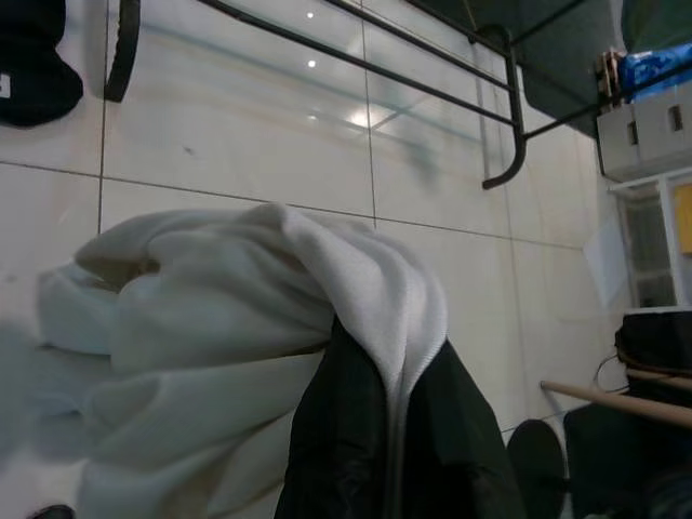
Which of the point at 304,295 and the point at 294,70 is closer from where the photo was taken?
the point at 304,295

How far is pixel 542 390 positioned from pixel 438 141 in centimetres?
87.6

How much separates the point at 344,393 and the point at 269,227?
0.065 m

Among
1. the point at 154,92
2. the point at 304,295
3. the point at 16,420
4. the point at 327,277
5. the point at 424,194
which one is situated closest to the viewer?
the point at 327,277

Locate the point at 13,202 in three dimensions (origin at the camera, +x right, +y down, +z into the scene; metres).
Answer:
(-0.461, -0.077, 0.593)

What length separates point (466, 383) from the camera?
0.074 metres

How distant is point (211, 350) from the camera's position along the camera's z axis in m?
0.109

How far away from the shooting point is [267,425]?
0.329 feet

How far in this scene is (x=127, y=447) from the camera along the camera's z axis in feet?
0.358

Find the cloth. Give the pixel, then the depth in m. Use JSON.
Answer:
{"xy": [258, 324], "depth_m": 0.108}

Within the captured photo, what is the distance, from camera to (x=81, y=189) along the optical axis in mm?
645

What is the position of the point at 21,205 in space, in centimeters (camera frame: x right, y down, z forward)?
(-45.5, -7.3, 59.8)

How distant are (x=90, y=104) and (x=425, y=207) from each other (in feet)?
2.519

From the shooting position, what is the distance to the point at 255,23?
751 millimetres

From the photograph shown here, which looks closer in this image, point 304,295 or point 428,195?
point 304,295

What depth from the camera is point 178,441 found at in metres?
0.101

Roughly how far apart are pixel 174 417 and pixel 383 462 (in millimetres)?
61

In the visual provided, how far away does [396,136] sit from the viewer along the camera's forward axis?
1090 mm
